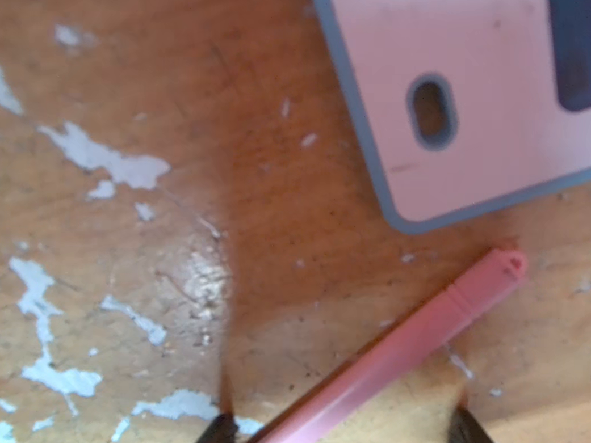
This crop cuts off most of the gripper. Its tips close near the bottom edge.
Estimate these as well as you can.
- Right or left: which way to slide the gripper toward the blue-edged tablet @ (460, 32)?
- Right.
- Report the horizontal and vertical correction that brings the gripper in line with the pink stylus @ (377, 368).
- Right by 0.6 cm and up by 2.2 cm.
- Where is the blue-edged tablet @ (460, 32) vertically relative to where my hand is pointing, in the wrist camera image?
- Up by 8.6 cm.
